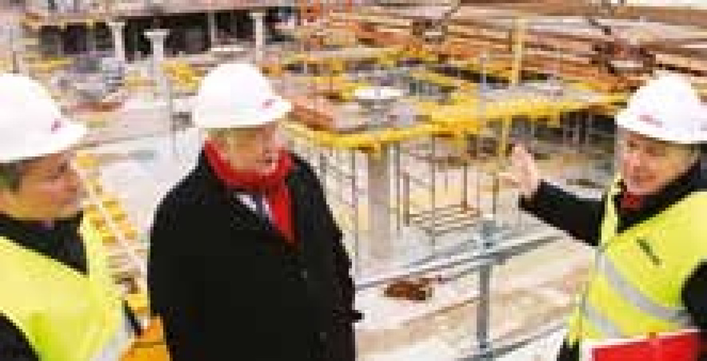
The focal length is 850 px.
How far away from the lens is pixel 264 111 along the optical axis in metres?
2.48

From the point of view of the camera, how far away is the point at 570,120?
394 inches

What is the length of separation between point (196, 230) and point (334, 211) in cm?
561

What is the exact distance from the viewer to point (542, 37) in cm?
931

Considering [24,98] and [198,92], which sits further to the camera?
[198,92]

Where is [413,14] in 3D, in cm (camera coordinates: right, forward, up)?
(88, 1248, 243)

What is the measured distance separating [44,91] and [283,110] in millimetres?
664

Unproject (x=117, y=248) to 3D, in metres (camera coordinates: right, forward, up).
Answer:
(-1.64, 5.94, -0.47)

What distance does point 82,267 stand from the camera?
84.5 inches

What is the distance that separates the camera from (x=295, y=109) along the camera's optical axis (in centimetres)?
688

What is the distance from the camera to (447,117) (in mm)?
6574

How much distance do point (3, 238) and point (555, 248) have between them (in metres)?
6.06

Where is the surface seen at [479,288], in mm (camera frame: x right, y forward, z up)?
(571, 3859, -488)

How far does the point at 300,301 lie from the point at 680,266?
1087 mm

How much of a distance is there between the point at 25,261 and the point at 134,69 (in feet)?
32.3

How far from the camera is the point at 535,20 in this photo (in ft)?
35.4

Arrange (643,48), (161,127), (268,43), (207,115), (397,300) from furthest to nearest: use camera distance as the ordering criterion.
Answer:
1. (268,43)
2. (161,127)
3. (643,48)
4. (397,300)
5. (207,115)

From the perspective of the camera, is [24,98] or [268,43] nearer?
[24,98]

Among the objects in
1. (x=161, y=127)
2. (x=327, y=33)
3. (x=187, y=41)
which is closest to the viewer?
(x=161, y=127)

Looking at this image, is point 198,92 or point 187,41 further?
point 187,41

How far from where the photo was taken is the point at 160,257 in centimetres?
254

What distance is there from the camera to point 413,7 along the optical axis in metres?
13.6

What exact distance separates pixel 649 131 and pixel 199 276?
4.44 ft
